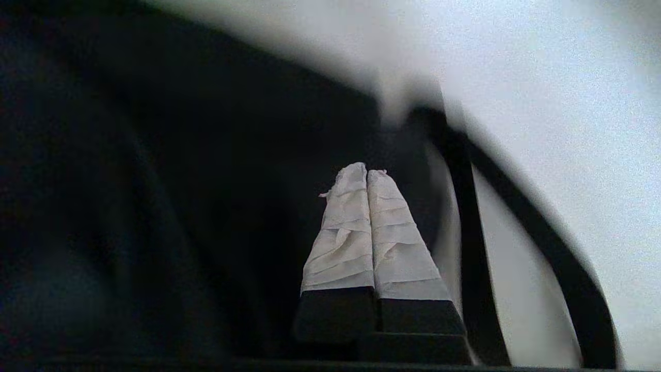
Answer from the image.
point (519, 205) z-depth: 13 inches
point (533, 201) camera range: 13 inches
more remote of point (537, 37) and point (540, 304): point (537, 37)
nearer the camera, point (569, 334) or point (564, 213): point (569, 334)
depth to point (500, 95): 15 inches
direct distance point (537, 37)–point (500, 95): 4 inches
